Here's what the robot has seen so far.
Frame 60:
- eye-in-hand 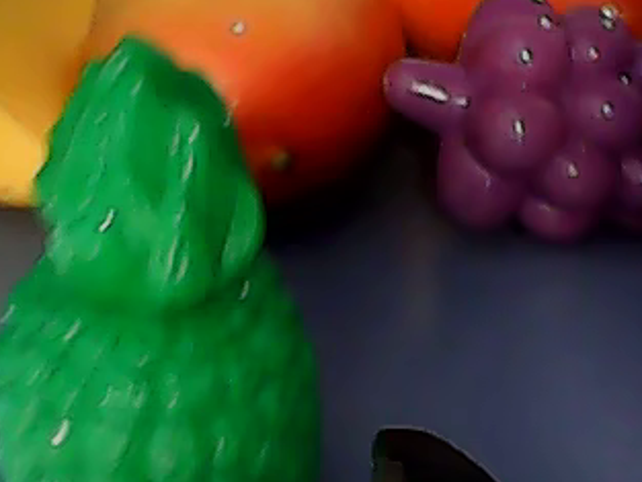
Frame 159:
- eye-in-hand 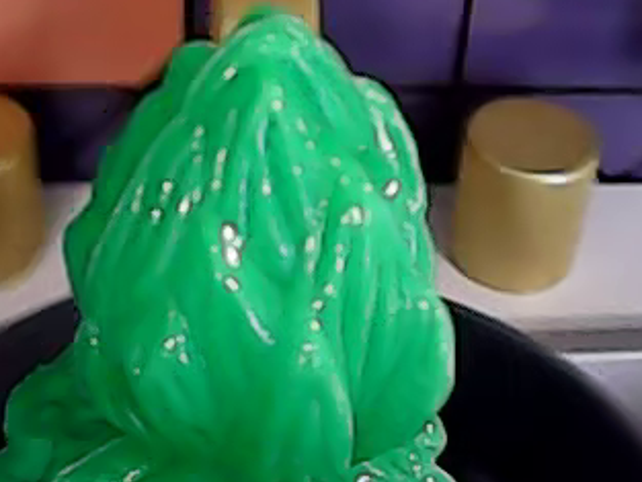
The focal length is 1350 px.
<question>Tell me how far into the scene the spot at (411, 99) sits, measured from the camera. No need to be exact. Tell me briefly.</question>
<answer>The scene depth at the spot at (411, 99) is 11 inches.</answer>
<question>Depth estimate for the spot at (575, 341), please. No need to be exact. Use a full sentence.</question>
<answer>The spot at (575, 341) lies at roughly 10 inches from the camera.</answer>
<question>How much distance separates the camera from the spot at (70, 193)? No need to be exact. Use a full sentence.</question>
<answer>Seen from the camera, the spot at (70, 193) lies at a depth of 11 inches.</answer>
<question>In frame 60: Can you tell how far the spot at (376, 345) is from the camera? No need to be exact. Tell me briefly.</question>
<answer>The scene depth at the spot at (376, 345) is 9 inches.</answer>
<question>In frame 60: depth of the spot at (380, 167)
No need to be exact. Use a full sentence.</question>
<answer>As far as I can tell, the spot at (380, 167) is 12 inches from the camera.</answer>
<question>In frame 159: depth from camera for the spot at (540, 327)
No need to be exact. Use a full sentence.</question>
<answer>The z-distance from the camera to the spot at (540, 327) is 10 inches.</answer>
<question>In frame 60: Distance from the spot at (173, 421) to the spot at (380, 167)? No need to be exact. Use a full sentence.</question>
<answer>The segment joining the spot at (380, 167) and the spot at (173, 421) has a length of 6 inches.</answer>
